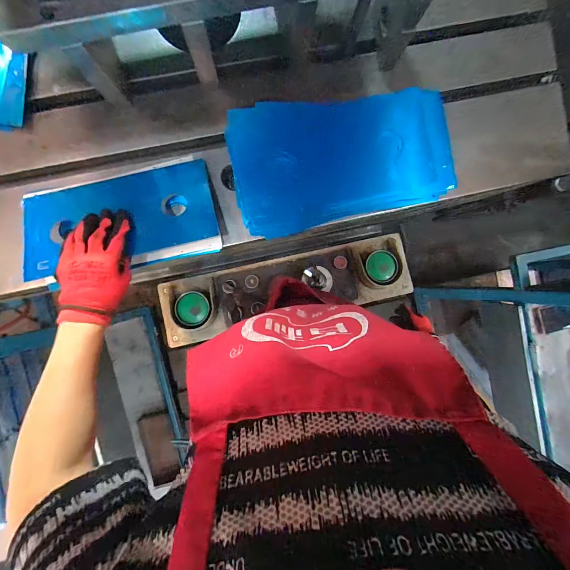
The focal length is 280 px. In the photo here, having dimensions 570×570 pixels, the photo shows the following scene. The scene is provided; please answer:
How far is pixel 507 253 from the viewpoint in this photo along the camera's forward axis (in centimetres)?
120.9

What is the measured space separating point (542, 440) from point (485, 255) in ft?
2.593

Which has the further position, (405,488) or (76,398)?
(76,398)

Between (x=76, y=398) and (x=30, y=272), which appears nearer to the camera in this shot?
(x=76, y=398)

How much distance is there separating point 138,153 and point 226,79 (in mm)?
195

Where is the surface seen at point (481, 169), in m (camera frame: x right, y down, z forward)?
(0.419, -0.248, 0.604)

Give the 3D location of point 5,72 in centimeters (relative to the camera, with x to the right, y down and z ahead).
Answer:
(-43.5, -33.0, 44.1)

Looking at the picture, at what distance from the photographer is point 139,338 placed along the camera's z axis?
3.994ft

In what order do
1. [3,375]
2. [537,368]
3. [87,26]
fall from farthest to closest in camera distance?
[537,368] > [3,375] > [87,26]

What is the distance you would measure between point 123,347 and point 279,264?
3.388 feet

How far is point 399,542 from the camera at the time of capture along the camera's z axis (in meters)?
0.153

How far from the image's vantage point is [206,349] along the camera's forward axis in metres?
0.297

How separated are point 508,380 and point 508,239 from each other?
2.142 ft

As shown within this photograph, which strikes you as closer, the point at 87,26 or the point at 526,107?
the point at 87,26

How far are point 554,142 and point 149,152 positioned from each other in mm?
727

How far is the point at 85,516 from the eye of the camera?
23.5 cm

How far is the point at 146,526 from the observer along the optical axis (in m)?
0.203

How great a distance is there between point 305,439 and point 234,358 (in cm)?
9.5

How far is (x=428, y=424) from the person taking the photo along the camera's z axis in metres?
0.209

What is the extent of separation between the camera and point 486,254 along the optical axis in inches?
51.07

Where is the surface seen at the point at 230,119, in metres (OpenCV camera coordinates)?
(-0.079, -0.240, 0.411)

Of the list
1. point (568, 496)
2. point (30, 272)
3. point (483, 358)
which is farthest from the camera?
point (483, 358)

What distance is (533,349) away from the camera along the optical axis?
778 millimetres
